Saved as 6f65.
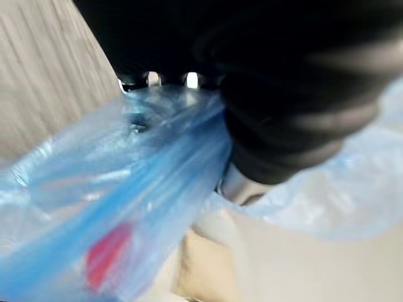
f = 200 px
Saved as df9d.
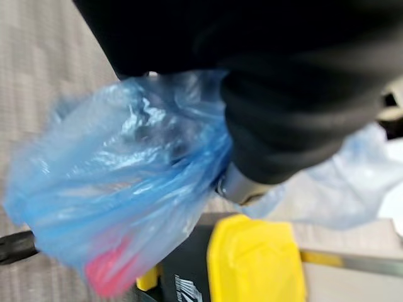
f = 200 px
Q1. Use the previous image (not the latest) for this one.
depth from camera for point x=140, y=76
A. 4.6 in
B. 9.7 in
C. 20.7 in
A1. A. 4.6 in

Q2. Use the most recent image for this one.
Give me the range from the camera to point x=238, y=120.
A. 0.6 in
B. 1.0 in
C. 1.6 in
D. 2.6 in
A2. D. 2.6 in

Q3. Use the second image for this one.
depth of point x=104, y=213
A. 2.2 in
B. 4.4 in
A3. B. 4.4 in

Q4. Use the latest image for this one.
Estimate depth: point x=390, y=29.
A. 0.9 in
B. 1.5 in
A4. B. 1.5 in

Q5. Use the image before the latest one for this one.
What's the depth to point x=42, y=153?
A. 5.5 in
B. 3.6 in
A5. A. 5.5 in

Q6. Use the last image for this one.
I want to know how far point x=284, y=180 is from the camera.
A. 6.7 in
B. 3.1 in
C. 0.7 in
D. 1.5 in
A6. B. 3.1 in

